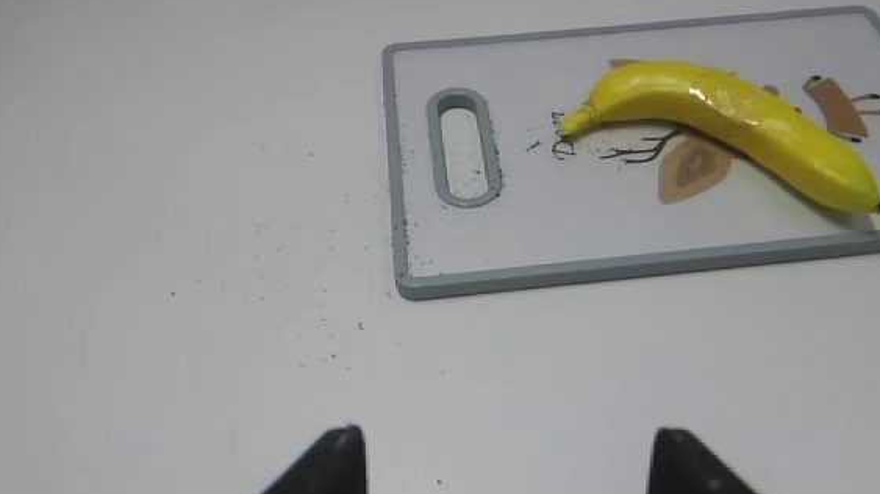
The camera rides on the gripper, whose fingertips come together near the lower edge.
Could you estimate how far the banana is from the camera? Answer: It's about 457 mm away.
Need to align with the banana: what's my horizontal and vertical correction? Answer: The move is 125 mm right and 14 mm up.
